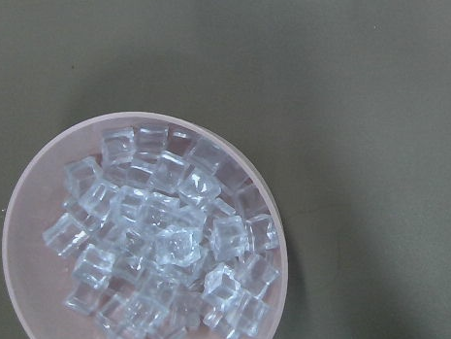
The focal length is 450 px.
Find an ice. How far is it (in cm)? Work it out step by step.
Location: (66, 235)
Endpoints: (53, 248), (77, 223)
Apparent span = sqrt((77 - 53)^2 + (248 - 223)^2) = 35 px
Physical span ≈ 2.5 cm
Depth = focal length * physical span / apparent span = 450 * 2.5 / 35 = 32.1 cm
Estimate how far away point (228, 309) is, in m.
0.324
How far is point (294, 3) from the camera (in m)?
0.368
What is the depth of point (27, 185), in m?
0.310
